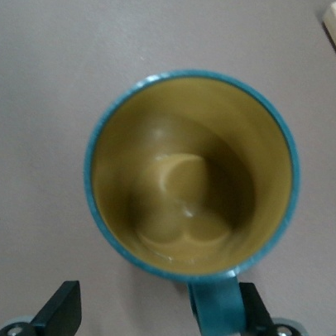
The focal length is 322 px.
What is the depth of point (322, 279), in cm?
20.5
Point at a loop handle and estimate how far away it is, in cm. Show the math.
Pixel: (213, 308)
Endpoints: (196, 313), (243, 300)
Span in the image = √((243 - 196)² + (313 - 300)²) = 49 px
Actual span ≈ 1.9 cm
Distance from the camera = focal length · actual span / span in the image = 322 · 1.9 / 49 = 12.5 cm
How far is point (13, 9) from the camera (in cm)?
24.9
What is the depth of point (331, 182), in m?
0.220
